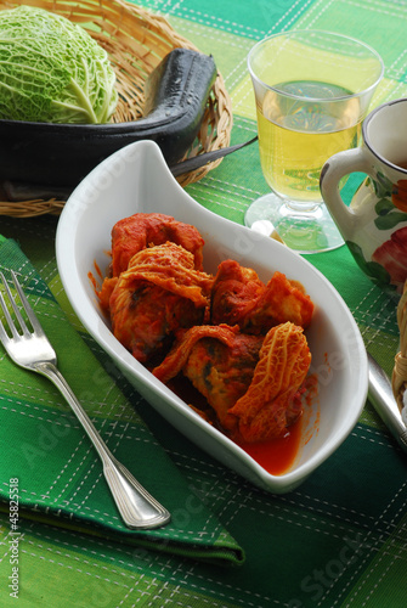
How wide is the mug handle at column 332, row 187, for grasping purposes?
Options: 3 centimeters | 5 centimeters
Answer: 3 centimeters
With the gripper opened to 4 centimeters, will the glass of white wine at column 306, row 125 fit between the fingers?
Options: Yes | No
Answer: No
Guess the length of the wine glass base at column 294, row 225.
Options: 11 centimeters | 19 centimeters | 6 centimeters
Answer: 6 centimeters
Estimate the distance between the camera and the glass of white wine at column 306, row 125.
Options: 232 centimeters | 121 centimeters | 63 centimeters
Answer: 63 centimeters
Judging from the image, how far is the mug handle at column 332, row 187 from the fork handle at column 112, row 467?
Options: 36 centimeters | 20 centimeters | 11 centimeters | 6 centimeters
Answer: 20 centimeters
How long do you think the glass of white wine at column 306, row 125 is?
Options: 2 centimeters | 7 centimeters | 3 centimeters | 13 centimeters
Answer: 13 centimeters
